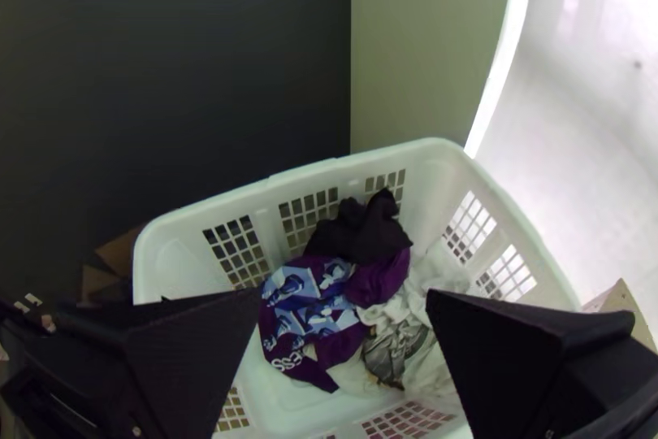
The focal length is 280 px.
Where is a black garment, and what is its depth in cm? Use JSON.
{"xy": [363, 236], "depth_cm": 39.3}
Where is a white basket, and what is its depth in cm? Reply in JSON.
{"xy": [212, 247], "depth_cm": 41.4}
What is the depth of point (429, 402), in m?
0.367
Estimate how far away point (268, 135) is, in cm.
98.3
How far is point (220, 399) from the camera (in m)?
0.072
